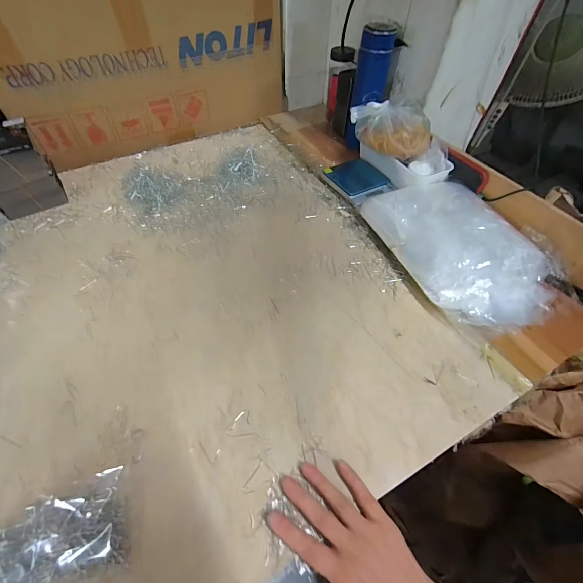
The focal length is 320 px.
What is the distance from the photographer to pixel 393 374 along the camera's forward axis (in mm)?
416

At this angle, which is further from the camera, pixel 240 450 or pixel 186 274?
pixel 186 274

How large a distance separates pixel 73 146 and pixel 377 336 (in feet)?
2.31

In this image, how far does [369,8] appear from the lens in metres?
0.62

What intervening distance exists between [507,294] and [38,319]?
2.179 ft

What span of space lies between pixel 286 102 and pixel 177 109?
0.932ft

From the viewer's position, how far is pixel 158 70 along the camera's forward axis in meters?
0.63

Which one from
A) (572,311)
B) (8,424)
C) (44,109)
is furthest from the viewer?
(44,109)

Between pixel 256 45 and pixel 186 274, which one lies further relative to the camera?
pixel 256 45

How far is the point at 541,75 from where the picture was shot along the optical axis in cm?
82.2

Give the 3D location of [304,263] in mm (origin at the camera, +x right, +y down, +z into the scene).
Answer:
(22, -46, 524)

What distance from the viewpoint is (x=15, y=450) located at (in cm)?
34.7

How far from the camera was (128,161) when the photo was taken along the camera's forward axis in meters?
0.70

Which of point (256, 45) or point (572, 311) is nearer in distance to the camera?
point (572, 311)

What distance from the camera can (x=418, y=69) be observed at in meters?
0.60

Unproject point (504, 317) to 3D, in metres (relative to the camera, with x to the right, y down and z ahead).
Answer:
(0.304, 0.037, 0.454)

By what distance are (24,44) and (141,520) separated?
0.72m

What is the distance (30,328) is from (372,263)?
20.08 inches

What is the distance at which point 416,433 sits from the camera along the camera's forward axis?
368mm

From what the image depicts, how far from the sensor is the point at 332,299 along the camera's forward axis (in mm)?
482

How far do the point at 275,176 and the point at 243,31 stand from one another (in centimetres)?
30.7

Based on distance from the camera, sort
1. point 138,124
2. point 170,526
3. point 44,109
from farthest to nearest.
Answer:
point 138,124, point 44,109, point 170,526

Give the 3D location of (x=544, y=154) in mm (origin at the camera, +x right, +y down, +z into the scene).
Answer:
(1458, -791, 1830)
